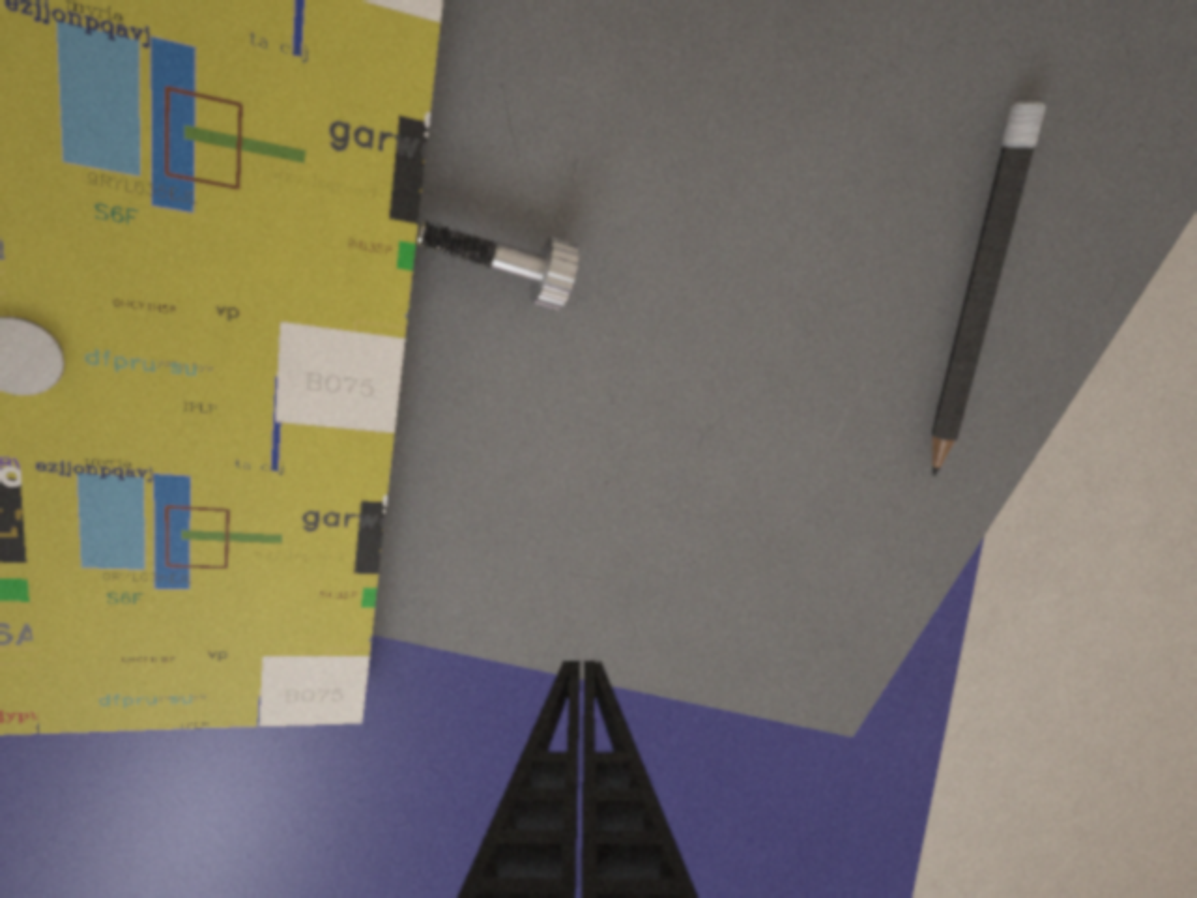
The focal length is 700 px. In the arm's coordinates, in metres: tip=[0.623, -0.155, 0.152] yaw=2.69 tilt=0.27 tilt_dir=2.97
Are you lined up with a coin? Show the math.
Coin: pixel (28, 356)
Where the gripper would land: (508, 478)
Offset right in the image ≈ -0.119 m
Offset up in the image ≈ 0.051 m
Image right, in the arm's axes = (cos(yaw), sin(yaw)) = (cos(2.69), sin(2.69)) = (-0.900, 0.436)
Image up, in the arm's axes = (-sin(yaw), cos(yaw)) = (-0.436, -0.900)
Move = offset right · image right + offset up · image up = -0.119 · (-0.900, 0.436) + 0.051 · (-0.436, -0.900) = (0.085, -0.098) m
Goal = tip + move = (0.623, -0.155) + (0.085, -0.098) = (0.708, -0.253) m
Distance to move = √(0.085² + (-0.098)²) = 0.130 m
Lined up (within 0.02 m)? 0.130 ≥ 0.02, so no
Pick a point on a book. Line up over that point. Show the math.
Book: pixel (202, 352)
Where the gripper would land: (508, 478)
Offset right in the image ≈ -0.081 m
Offset up in the image ≈ 0.050 m
Image right, in the arm's axes = (cos(yaw), sin(yaw)) = (cos(2.69), sin(2.69)) = (-0.900, 0.436)
Image up, in the arm's axes = (-sin(yaw), cos(yaw)) = (-0.436, -0.900)
Move = offset right · image right + offset up · image up = -0.081 · (-0.900, 0.436) + 0.050 · (-0.436, -0.900) = (0.051, -0.080) m
Goal = tip + move = (0.623, -0.155) + (0.051, -0.080) = (0.674, -0.235) m
Distance to move = √(0.051² + (-0.080)²) = 0.095 m
Lined up before moving (within 0.02 m)? 0.095 ≥ 0.02, so no
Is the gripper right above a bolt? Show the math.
Bolt: pixel (541, 270)
Where the gripper would land: (508, 478)
Offset right in the image ≈ 0.008 m
Offset up in the image ≈ 0.070 m
Image right, in the arm's axes = (cos(yaw), sin(yaw)) = (cos(2.69), sin(2.69)) = (-0.900, 0.436)
Image up, in the arm's axes = (-sin(yaw), cos(yaw)) = (-0.436, -0.900)
Move = offset right · image right + offset up · image up = 0.008 · (-0.900, 0.436) + 0.070 · (-0.436, -0.900) = (-0.038, -0.060) m
Goal = tip + move = (0.623, -0.155) + (-0.038, -0.060) = (0.585, -0.215) m
Distance to move = √((-0.038)² + (-0.060)²) = 0.071 m
Lined up (within 0.02 m)? 0.071 ≥ 0.02, so no
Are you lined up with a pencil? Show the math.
Pencil: pixel (986, 274)
Where the gripper would land: (508, 478)
Offset right in the image ≈ 0.166 m
Offset up in the image ≈ 0.065 m
Image right, in the arm's axes = (cos(yaw), sin(yaw)) = (cos(2.69), sin(2.69)) = (-0.900, 0.436)
Image up, in the arm's axes = (-sin(yaw), cos(yaw)) = (-0.436, -0.900)
Move = offset right · image right + offset up · image up = 0.166 · (-0.900, 0.436) + 0.065 · (-0.436, -0.900) = (-0.178, 0.014) m
Goal = tip + move = (0.623, -0.155) + (-0.178, 0.014) = (0.445, -0.141) m
Distance to move = √((-0.178)² + 0.014²) = 0.179 m
Lined up (within 0.02 m)? 0.179 ≥ 0.02, so no
